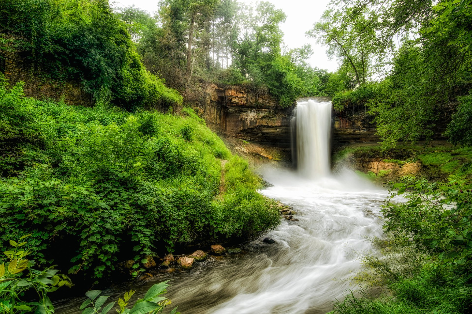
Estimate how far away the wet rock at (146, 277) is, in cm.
447.3
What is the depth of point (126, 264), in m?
4.55
